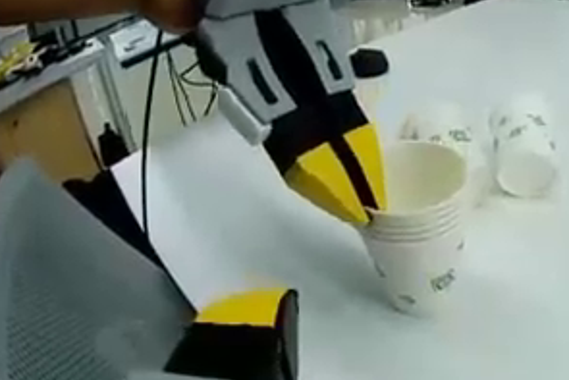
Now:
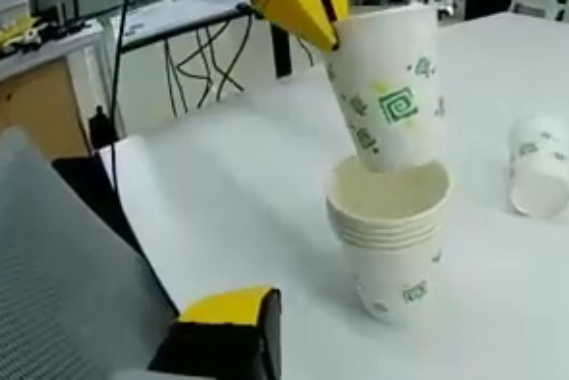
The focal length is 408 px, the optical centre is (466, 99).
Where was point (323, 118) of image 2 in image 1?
hidden
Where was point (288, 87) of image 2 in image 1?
hidden
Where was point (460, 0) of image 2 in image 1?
out of view
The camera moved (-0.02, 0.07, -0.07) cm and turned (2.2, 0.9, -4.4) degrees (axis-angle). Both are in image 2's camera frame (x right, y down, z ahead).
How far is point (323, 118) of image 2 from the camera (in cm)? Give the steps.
Same point in image 1: hidden, so can't triangulate
Depth by eye ≈ 54.0 cm
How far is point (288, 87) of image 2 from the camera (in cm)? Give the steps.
Same point in image 1: hidden, so can't triangulate
Depth by eye ≈ 64.5 cm
